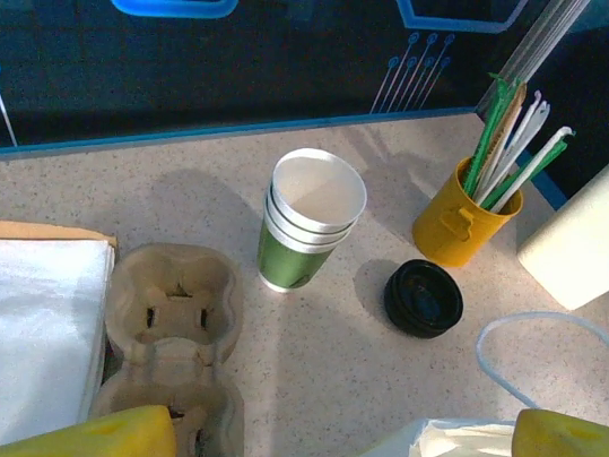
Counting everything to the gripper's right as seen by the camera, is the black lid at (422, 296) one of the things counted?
yes
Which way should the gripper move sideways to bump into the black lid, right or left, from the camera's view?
right
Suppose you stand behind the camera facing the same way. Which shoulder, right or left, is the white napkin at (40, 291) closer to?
left
